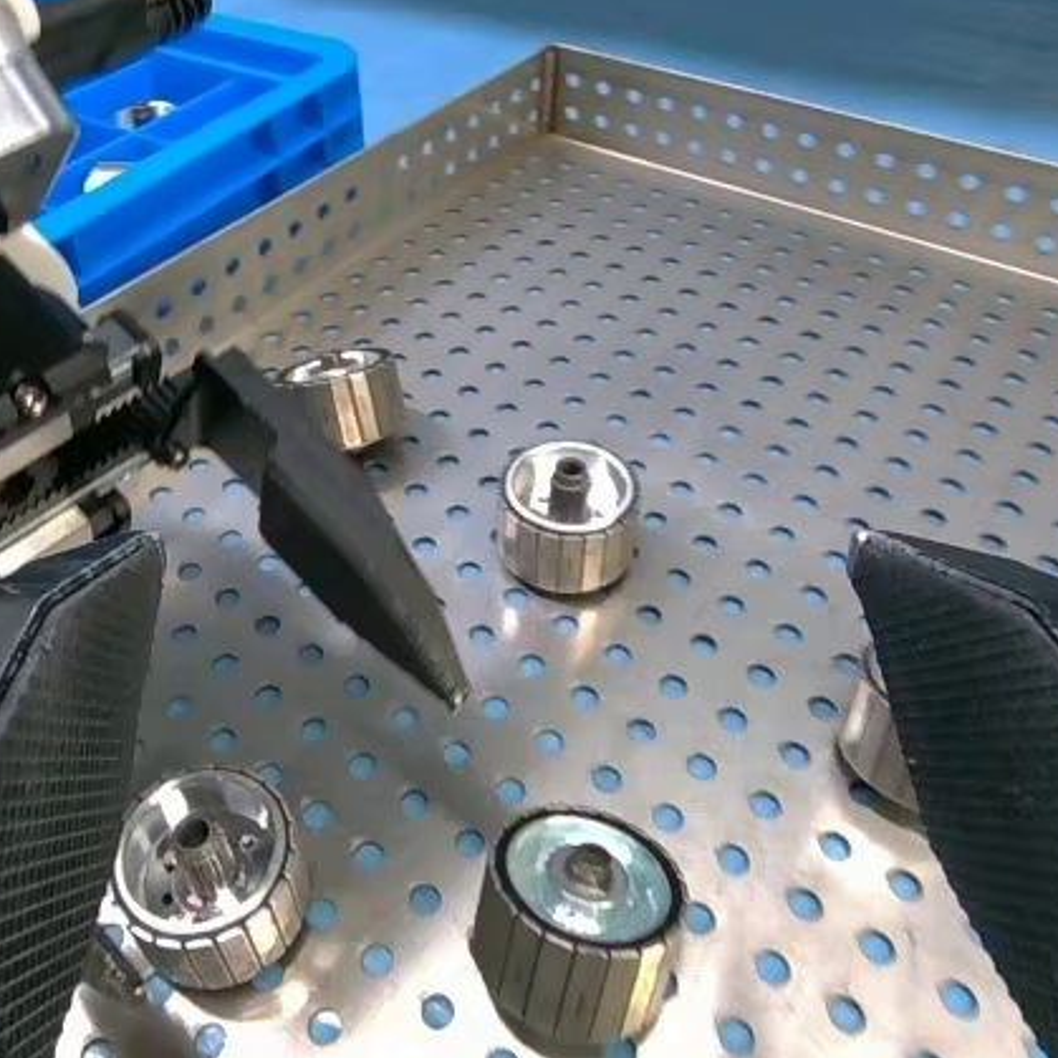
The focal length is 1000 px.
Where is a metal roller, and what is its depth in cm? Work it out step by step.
Position in the image: (574, 935)
Edge pixels: (478, 905), (675, 949)
Apparent span = √((675 - 478)² + (949 - 905)²) = 202 px
Actual span ≈ 3.4 cm
Depth = focal length × actual span / apparent span = 1000 × 3.4 / 202 = 16.8 cm
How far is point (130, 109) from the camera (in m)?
0.42
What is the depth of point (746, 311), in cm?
33.4
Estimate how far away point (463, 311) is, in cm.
34.5
